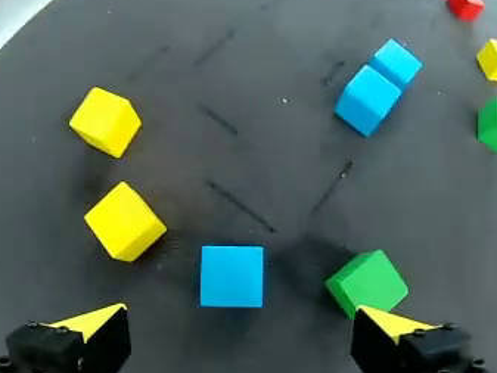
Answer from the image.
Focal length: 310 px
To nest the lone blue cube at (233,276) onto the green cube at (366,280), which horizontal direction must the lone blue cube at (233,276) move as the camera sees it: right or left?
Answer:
right
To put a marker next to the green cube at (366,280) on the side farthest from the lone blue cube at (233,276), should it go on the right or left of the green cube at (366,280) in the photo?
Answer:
right
